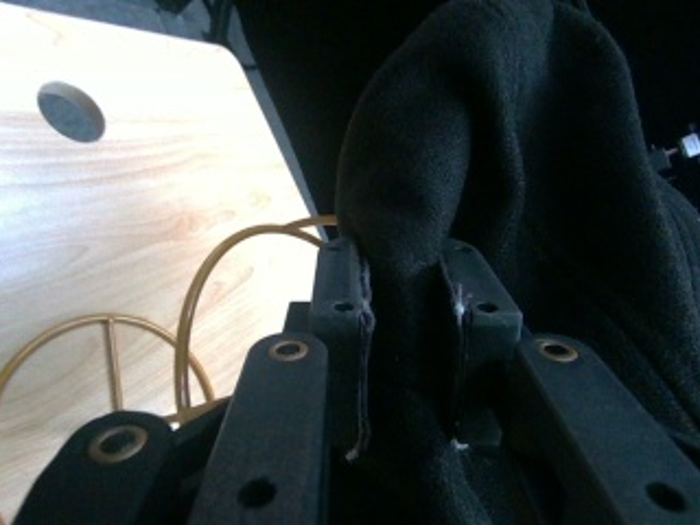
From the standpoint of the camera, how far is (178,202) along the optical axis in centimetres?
41.8

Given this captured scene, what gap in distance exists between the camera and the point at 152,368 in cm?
34.4

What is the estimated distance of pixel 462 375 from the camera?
0.081 m

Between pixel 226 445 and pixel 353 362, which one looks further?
pixel 353 362

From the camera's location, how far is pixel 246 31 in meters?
1.471

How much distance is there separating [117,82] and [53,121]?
0.266 feet

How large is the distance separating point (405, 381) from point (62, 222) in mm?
320

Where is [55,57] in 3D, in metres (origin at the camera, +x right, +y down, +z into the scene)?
(-0.228, -0.159, 0.366)

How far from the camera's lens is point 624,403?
0.061m

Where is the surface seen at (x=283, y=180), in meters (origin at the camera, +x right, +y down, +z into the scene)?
(-0.079, -0.097, 0.561)

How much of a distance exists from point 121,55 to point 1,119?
0.141 m

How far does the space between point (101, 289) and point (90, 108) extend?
0.501 feet

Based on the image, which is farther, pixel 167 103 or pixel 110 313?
pixel 167 103

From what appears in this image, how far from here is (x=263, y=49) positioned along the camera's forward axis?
144.4 centimetres

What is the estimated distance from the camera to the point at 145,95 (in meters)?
0.429

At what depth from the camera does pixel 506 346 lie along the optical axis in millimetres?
79

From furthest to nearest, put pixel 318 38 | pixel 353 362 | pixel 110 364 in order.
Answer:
pixel 318 38 → pixel 110 364 → pixel 353 362

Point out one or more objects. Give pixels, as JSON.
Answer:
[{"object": "hat", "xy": [543, 173]}]
